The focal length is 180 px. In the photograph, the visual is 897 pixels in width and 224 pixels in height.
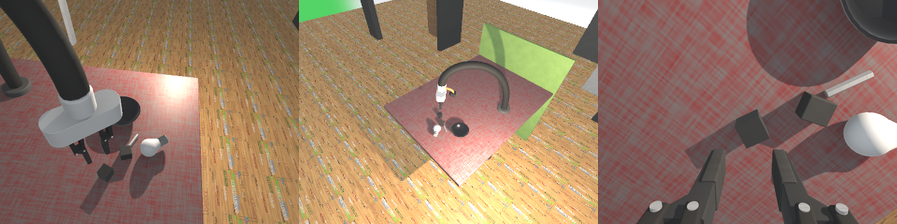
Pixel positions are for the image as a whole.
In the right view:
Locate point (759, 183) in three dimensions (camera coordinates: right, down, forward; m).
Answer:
(0.016, 0.097, 0.245)

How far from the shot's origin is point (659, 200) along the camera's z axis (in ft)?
0.832

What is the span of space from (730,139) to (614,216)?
0.212 metres

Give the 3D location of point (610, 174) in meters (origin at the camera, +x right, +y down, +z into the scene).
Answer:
(-0.184, 0.085, 0.242)

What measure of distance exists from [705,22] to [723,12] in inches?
0.81

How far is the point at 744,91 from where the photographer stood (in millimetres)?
208

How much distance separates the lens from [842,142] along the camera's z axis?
22.6 cm

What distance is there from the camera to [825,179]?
0.796 ft

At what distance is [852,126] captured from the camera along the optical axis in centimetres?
19.0

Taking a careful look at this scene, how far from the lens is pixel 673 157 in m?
0.234

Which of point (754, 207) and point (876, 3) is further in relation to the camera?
point (754, 207)

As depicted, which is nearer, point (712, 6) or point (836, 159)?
point (712, 6)

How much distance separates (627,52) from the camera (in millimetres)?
196

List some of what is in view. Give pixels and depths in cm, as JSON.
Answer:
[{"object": "block", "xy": [752, 128], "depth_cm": 19.1}, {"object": "bulb", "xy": [870, 134], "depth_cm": 17.6}]

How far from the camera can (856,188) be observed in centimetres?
24.7

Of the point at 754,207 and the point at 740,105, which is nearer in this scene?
the point at 740,105

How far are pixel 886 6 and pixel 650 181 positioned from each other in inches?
13.53

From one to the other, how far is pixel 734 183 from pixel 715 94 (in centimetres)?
12.6
